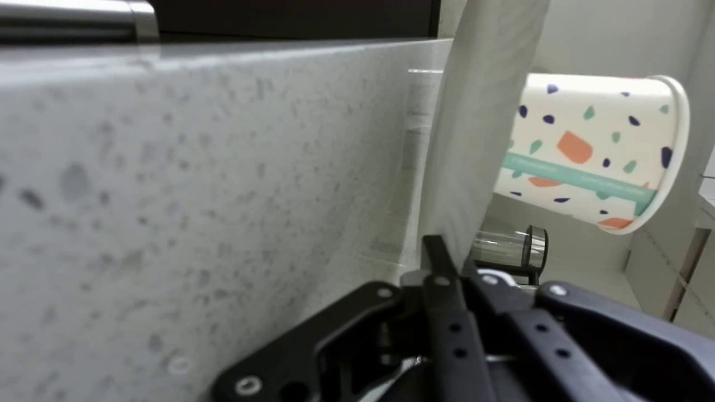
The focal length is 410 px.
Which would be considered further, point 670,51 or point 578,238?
point 578,238

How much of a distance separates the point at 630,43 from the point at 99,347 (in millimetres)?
1290

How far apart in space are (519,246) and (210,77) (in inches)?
41.93

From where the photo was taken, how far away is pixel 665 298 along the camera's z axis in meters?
0.94

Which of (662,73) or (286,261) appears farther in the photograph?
(662,73)

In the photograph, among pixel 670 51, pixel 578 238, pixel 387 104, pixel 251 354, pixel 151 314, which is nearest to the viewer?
pixel 151 314

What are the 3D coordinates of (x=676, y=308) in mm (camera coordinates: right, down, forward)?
(689, 232, 893)

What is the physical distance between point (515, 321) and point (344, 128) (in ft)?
0.27

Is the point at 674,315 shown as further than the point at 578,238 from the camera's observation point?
No

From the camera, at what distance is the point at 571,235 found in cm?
122.6

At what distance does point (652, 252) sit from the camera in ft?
3.39

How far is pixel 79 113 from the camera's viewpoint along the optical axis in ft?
0.16

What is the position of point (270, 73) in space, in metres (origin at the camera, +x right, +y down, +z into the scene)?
(-0.019, -0.028, 0.088)

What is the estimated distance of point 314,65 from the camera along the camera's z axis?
110mm

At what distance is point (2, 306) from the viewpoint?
4.4cm

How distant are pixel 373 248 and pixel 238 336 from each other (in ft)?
0.43

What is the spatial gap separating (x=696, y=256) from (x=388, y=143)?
0.94 m

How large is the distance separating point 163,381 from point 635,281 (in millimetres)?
1301

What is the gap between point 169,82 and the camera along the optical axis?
0.06 meters

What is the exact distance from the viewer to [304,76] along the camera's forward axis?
105 mm

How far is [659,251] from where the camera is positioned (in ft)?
3.29

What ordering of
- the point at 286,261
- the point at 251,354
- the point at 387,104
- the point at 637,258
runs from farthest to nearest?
1. the point at 637,258
2. the point at 387,104
3. the point at 286,261
4. the point at 251,354

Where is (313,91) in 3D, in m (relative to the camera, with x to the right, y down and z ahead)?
(-0.013, -0.031, 0.112)
